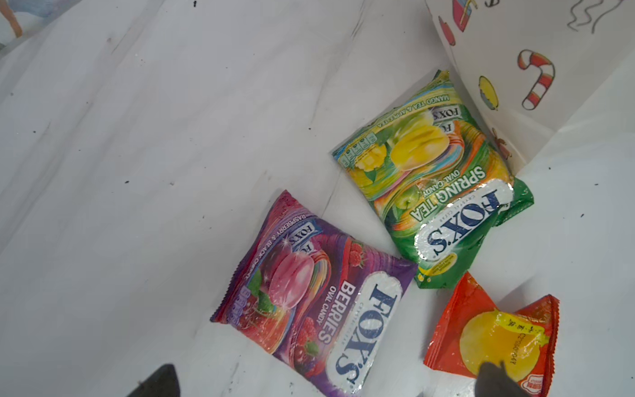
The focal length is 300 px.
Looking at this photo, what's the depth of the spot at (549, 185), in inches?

about 11.1 in

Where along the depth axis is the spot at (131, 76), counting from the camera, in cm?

about 37.7 cm

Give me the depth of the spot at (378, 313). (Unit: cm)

about 24.0 cm

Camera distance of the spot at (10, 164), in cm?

about 37.4 cm

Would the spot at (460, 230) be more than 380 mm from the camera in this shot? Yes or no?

no

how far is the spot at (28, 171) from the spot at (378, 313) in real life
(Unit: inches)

about 16.5 in

